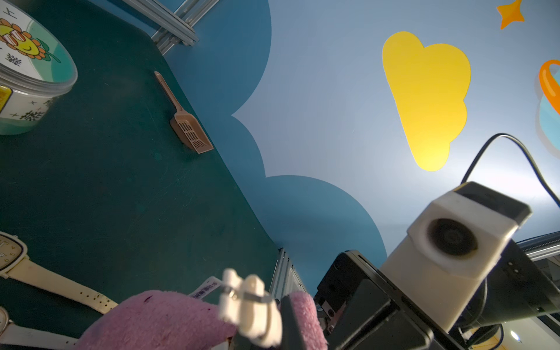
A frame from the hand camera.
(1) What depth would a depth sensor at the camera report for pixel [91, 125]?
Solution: 29 centimeters
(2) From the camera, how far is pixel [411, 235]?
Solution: 12 centimeters
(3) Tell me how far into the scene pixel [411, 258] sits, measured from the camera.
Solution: 14 centimeters
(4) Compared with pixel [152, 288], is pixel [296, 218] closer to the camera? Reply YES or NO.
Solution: NO
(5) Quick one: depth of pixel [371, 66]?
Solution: 51 centimeters
